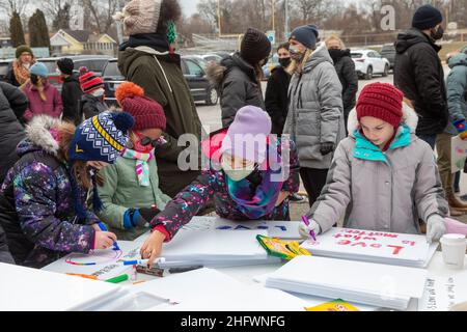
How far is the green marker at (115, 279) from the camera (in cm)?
177.4
